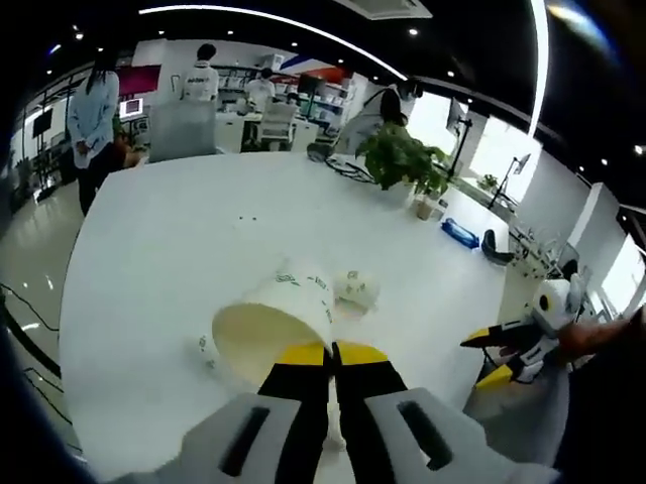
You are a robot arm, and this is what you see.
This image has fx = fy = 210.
- Checking: how far is the surface at (351, 84) from my camera right now? Answer in meters.
- 4.92 m from the camera.
- In the actual world, the surface at (353, 236) is how far from the surface at (351, 84)? Answer in meters.
- Straight line: 6.35 m.
- Which is farther away in this picture, the surface at (332, 130) or the surface at (471, 169)?
- The surface at (332, 130) is further away.
- Estimate how far from the lens the surface at (221, 164) is. Answer in meters.
- Estimated at 0.75 m.
- What's the distance to the surface at (353, 236) from the camera position? Answer in meters.
- Estimated at 0.56 m.
- From the camera, how far is the surface at (223, 379)? Answer in meters.
- Its depth is about 0.21 m.
- How far does the camera sit from the surface at (504, 208)? Answer in meters.
- Roughly 2.45 m from the viewpoint.
- What's the straight distance from the surface at (221, 164) over to the surface at (471, 169)? Answer in meters.
- 5.78 m or so.
